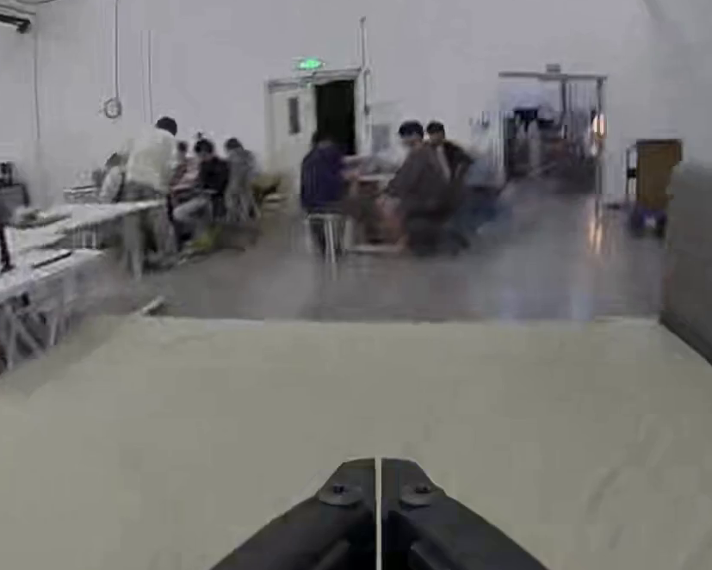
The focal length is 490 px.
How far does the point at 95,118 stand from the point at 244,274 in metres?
5.348

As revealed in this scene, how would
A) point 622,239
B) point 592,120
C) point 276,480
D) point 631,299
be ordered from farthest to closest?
1. point 592,120
2. point 622,239
3. point 631,299
4. point 276,480

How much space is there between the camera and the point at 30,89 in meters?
7.171

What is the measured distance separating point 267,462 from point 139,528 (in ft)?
0.883

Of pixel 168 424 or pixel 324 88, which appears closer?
pixel 168 424

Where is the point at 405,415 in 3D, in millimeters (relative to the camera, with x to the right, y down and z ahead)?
(103, 279, 1020)

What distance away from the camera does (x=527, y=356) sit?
1.254m

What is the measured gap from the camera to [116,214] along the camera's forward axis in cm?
257.2

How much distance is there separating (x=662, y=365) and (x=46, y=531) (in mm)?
1400

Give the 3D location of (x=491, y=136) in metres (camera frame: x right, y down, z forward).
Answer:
(1.992, -2.177, 6.803)

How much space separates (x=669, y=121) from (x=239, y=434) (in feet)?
26.233

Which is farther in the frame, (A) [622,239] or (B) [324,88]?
(B) [324,88]

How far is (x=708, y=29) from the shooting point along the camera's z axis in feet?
19.026

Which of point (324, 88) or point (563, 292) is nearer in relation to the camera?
point (563, 292)

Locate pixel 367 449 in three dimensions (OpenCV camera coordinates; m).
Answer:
(0.020, 0.316, 0.906)

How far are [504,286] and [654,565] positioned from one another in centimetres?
315.0

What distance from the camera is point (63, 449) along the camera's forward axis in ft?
2.891

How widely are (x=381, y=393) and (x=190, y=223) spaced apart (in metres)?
3.962

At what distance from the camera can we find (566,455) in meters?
0.826

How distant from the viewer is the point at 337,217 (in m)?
4.414

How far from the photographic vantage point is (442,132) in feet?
17.801

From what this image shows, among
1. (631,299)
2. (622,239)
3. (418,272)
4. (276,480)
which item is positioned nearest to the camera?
(276,480)

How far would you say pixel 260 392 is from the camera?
114.4 centimetres
